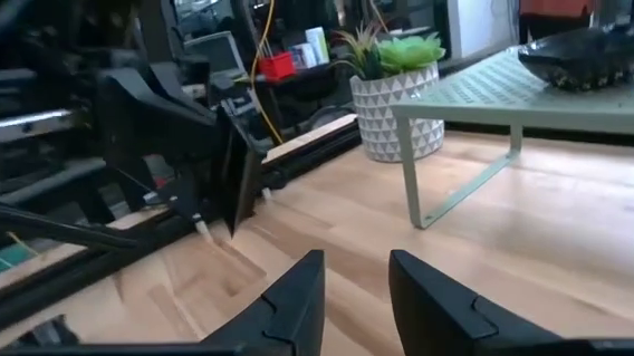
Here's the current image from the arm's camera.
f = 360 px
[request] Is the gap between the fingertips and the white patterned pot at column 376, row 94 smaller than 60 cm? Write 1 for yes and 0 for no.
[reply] 1
